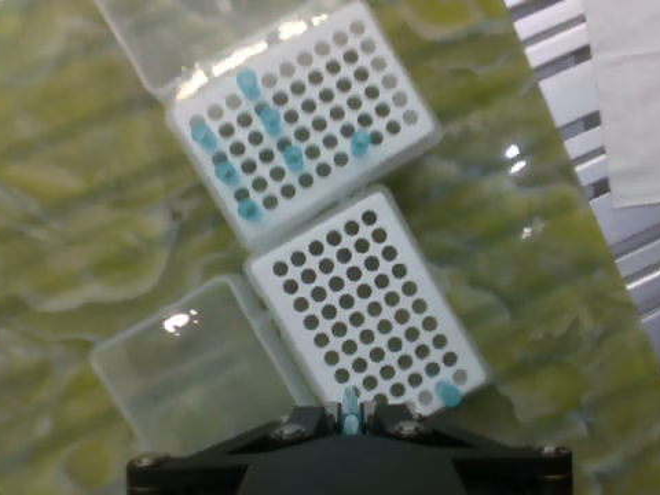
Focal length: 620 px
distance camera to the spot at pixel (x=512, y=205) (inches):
14.7
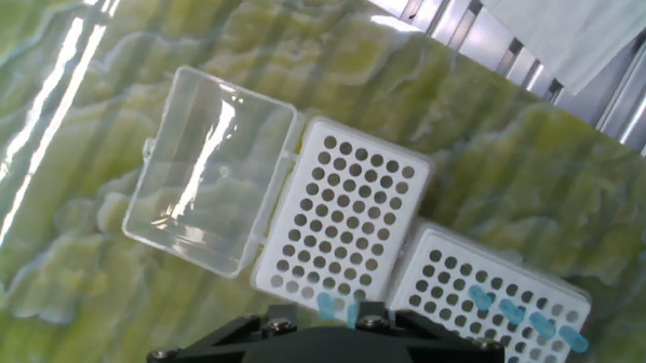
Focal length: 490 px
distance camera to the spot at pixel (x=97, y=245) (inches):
14.0
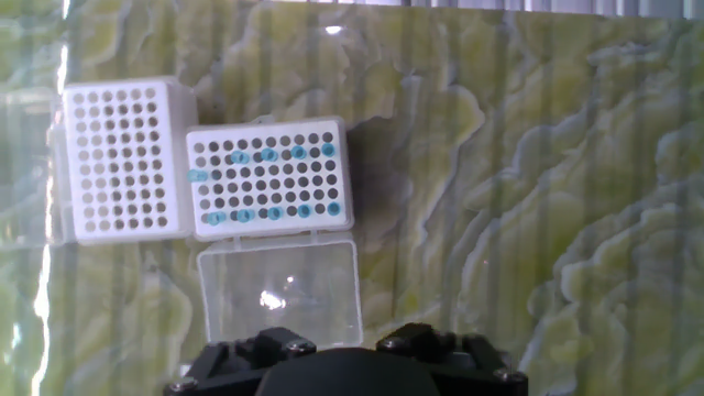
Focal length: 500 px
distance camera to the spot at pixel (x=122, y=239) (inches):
14.3
